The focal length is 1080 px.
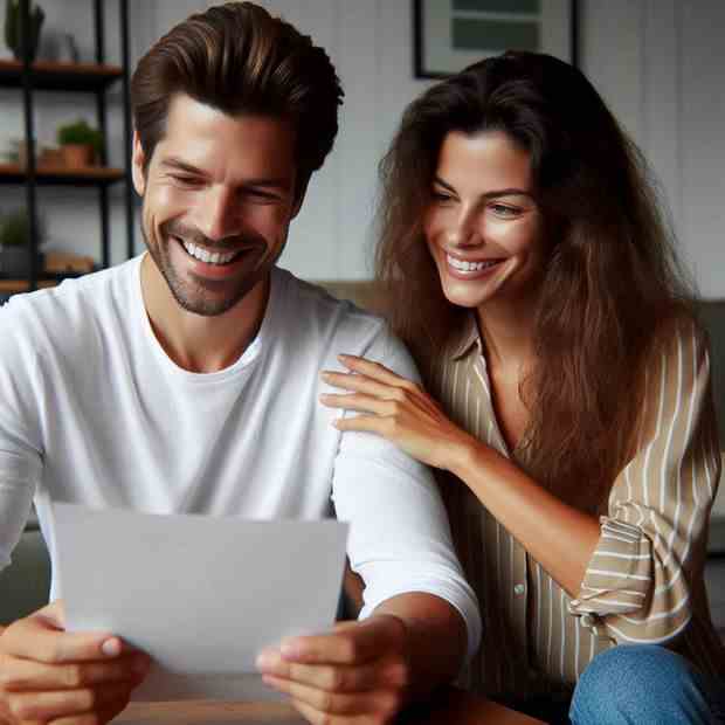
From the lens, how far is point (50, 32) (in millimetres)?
4086

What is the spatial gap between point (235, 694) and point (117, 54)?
12.1 feet

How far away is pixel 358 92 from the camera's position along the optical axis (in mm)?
4527

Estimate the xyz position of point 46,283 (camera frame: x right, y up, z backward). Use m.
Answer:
(-1.12, 0.28, -3.85)

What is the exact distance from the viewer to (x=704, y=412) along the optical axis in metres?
1.42

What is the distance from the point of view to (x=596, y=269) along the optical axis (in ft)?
4.81

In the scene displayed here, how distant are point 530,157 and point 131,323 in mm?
556

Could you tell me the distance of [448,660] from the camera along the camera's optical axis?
104cm

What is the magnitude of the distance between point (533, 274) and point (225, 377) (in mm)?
459

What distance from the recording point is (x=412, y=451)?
1330 millimetres

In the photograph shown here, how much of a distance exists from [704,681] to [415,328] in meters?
0.62

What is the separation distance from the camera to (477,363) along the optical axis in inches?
60.2

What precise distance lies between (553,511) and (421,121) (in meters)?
0.57

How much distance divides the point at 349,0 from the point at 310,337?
11.1 ft

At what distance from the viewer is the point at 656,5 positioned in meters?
4.95

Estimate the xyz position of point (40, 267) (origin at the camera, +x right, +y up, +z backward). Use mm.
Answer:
(-1132, 335, -3805)

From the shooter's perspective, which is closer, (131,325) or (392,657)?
(392,657)

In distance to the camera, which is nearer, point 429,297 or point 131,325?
point 131,325

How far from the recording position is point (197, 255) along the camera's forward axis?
1271 millimetres

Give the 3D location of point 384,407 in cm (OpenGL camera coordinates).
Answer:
(3, -6, -133)

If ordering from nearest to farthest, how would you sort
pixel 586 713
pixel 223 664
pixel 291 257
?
pixel 223 664
pixel 586 713
pixel 291 257

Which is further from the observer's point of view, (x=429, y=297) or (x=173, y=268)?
(x=429, y=297)

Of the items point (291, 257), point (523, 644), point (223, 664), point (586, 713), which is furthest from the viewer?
point (291, 257)
